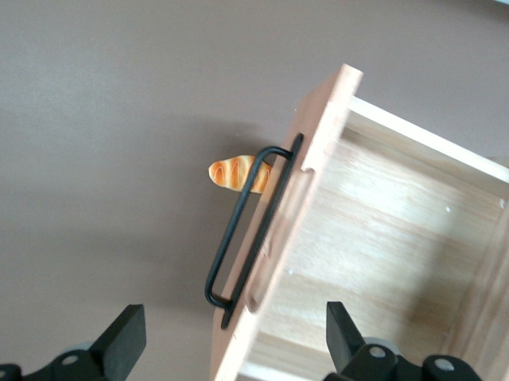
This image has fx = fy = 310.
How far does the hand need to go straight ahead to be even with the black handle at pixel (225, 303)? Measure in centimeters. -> 12.1 centimeters
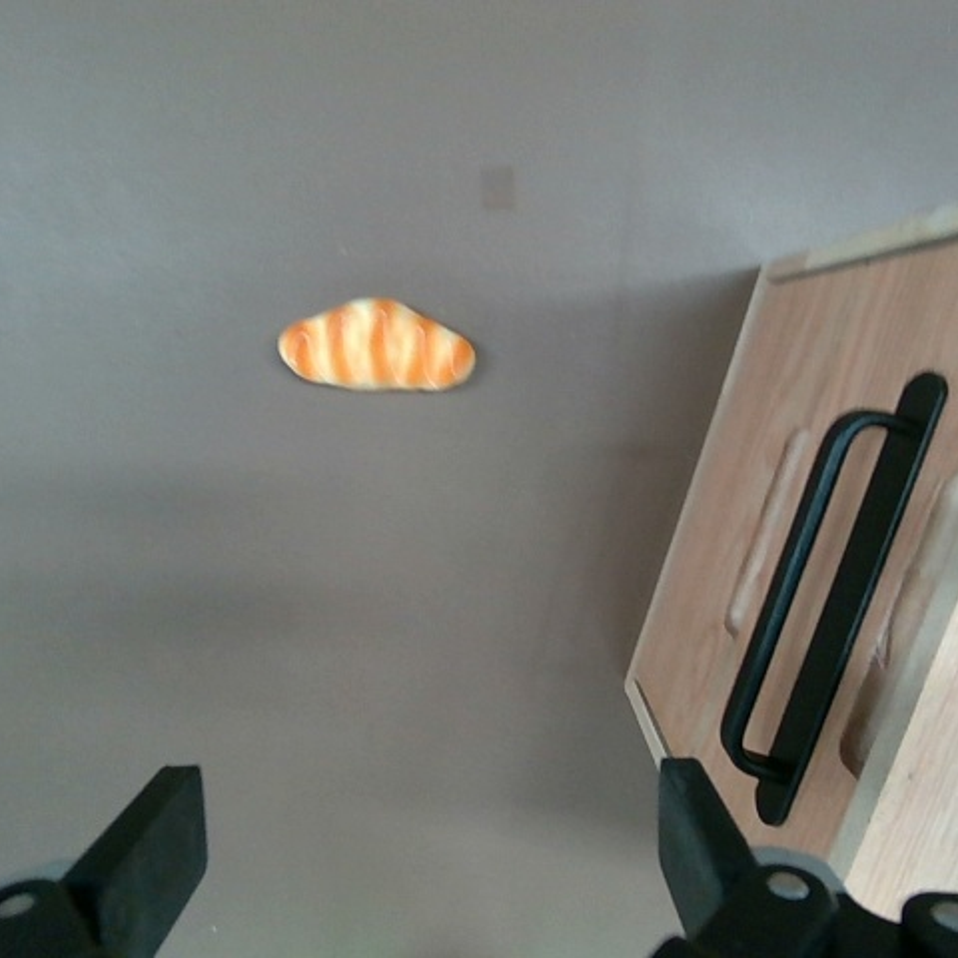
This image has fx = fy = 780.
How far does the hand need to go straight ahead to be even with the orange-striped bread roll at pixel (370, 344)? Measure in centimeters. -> 38.6 centimeters
